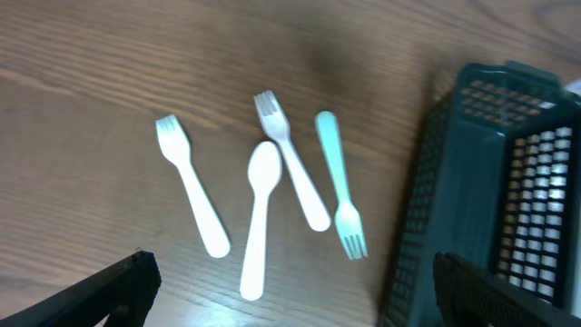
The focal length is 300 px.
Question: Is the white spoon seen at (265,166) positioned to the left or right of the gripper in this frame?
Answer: Left.

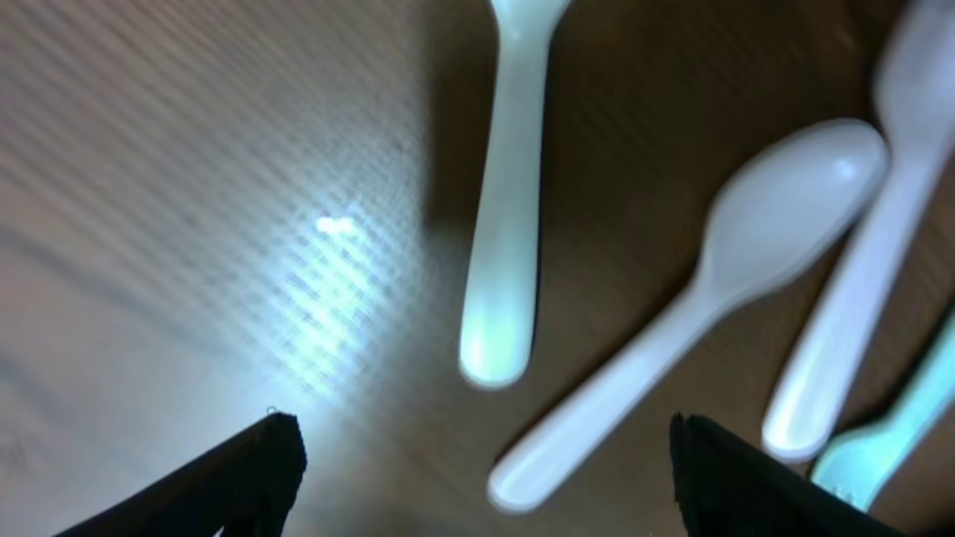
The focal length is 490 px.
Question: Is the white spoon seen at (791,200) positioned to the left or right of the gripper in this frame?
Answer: Right.

